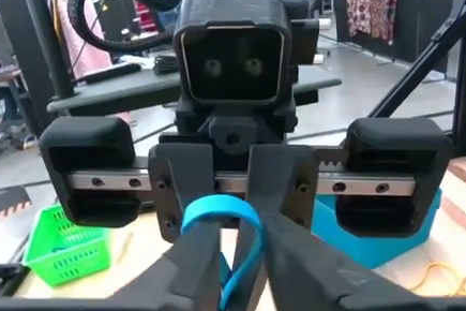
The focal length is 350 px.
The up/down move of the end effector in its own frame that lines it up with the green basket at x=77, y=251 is 8.3 inches down.
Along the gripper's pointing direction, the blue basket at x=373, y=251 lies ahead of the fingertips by 9.2 inches.
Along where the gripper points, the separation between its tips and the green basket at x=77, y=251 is 11.8 inches.
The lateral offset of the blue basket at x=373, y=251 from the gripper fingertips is 6.7 inches to the right.
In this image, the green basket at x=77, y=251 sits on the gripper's left.
